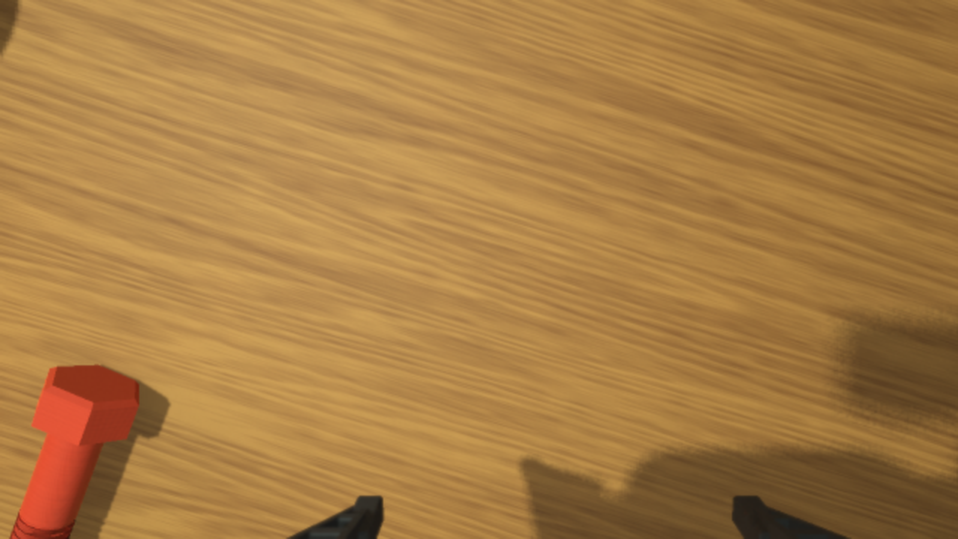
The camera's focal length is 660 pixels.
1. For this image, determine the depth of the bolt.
240 mm
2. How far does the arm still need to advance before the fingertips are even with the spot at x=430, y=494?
97 mm
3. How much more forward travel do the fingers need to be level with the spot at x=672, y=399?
100 mm
